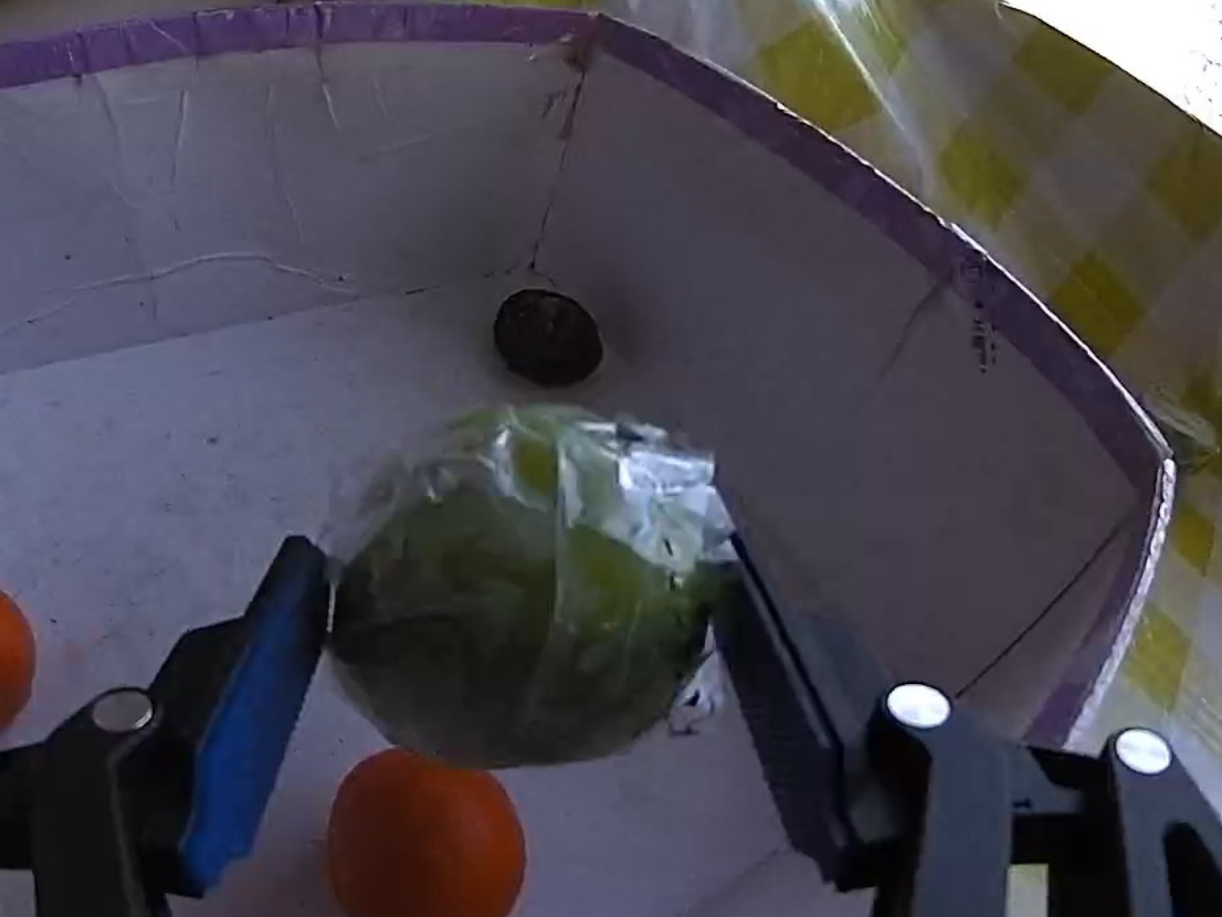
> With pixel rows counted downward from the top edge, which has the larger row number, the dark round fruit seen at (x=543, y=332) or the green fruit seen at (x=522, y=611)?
the green fruit
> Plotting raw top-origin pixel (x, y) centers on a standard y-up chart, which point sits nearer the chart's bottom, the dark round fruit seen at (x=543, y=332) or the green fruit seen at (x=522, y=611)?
the dark round fruit
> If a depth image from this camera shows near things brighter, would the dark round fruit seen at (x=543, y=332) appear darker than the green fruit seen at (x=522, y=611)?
yes
